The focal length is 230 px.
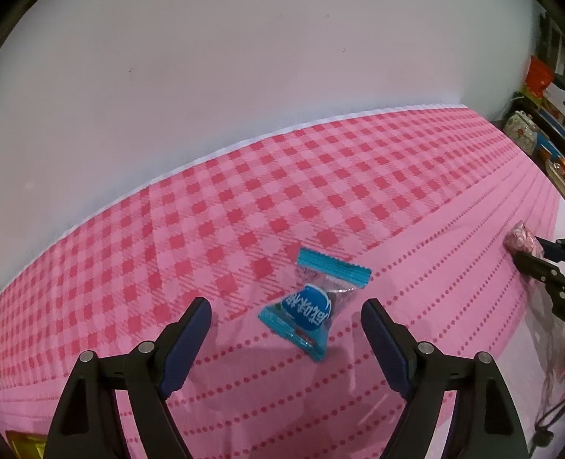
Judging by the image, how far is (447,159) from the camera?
0.705 ft

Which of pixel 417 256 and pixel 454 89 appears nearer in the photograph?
pixel 417 256

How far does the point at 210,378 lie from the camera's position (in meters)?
0.108

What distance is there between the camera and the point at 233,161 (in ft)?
0.724

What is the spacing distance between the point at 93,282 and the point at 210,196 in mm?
136

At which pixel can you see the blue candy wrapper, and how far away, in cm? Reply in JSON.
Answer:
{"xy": [310, 309], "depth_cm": 10.9}

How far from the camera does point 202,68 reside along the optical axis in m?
0.164

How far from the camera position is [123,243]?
170 millimetres

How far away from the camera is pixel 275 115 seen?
0.773 feet

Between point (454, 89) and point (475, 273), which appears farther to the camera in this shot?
point (454, 89)

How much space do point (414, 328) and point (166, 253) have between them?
0.601ft

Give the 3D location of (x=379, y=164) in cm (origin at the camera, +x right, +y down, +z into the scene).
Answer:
(9.7, -6.6, 20.8)

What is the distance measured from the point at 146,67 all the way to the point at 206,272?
18.6cm

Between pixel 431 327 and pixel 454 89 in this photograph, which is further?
pixel 454 89

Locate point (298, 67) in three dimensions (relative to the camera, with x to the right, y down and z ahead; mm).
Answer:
(16, -175, 202)

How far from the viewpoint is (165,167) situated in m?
0.216

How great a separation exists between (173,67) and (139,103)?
45 mm

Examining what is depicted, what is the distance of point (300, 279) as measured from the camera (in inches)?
5.65
